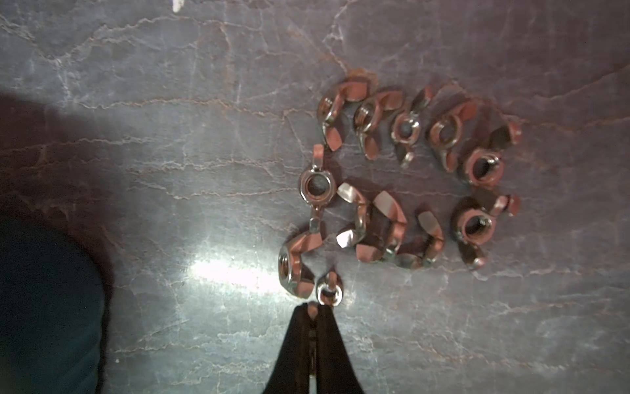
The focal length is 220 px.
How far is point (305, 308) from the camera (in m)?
0.095
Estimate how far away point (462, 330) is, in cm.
13.5
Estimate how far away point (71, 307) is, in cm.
11.1
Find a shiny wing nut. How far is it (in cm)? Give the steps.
Location: (329, 283)
Edges: (316, 288), (343, 288)
Size in the image = 343 - 316 = 27 px
True size ~ 1.5 cm
Depth = focal length * true size / size in the image = 220 * 1.5 / 27 = 12.2 cm
